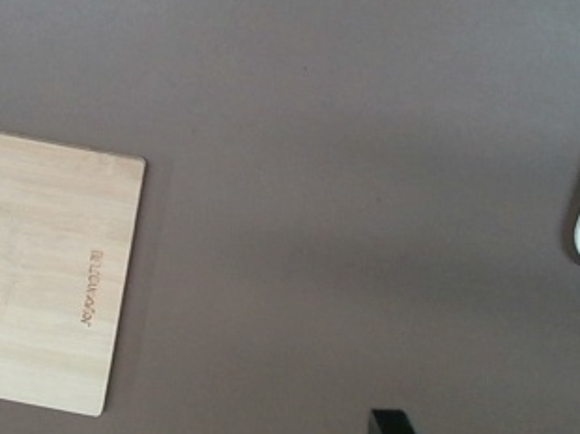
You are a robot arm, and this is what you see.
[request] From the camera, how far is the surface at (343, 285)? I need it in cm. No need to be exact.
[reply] 65 centimeters.
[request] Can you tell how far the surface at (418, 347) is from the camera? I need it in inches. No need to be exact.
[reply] 26 inches.
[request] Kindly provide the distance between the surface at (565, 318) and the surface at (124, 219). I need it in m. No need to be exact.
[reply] 0.40 meters.
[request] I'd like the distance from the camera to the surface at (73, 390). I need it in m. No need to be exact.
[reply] 0.64 meters.
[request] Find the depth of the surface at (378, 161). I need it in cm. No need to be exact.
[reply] 63 centimeters.
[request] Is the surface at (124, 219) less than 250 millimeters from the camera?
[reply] Nope.
